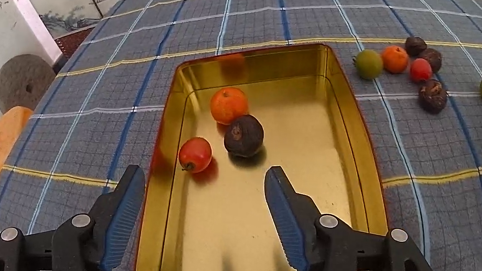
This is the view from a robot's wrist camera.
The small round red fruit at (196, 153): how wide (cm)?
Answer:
Around 3.3 cm across.
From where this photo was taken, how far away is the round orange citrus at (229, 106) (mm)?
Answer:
255 mm or so.
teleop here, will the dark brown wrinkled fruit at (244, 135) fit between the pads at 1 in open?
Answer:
no
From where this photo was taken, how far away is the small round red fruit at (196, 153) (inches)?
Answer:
I'd say 9.1 in.
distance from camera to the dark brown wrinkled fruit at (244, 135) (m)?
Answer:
The depth is 0.229 m.
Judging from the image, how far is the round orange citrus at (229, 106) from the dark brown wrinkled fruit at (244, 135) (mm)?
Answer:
roughly 39 mm
